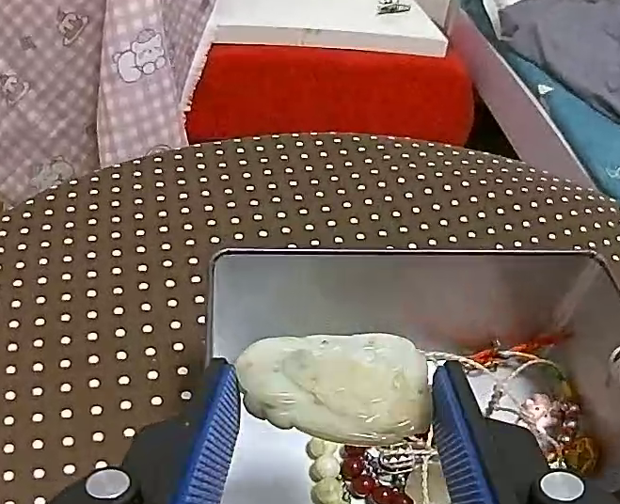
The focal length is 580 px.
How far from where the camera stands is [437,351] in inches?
9.33

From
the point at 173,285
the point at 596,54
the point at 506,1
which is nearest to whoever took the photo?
the point at 173,285

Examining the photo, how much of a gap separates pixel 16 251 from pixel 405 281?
0.603ft

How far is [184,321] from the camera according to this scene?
0.242 m

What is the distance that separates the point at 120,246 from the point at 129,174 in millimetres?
57

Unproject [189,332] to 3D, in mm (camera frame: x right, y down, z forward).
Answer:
(-50, 34, 239)

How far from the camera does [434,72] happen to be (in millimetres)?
1293

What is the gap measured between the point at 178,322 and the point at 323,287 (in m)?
0.077

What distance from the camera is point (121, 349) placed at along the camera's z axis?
227mm

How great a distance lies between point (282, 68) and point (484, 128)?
576 mm

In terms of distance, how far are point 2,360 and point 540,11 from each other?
134.0 centimetres

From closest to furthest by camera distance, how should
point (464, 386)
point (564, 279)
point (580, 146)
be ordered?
point (464, 386)
point (564, 279)
point (580, 146)

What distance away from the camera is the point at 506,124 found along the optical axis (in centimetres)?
125.2

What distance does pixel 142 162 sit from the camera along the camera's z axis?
317 millimetres

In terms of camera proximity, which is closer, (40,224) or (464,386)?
(464,386)

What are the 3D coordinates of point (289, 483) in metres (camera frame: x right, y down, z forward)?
(-0.008, 0.081, 0.192)

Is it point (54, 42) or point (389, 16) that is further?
point (389, 16)

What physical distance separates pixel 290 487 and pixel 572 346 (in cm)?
12.4

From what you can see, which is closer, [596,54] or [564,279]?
[564,279]

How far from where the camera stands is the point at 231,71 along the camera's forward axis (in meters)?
1.238

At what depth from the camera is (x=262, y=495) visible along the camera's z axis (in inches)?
7.36

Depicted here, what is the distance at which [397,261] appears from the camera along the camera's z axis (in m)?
0.193

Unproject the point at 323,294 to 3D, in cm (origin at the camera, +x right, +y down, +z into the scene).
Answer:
(0.5, 1.5, 20.2)
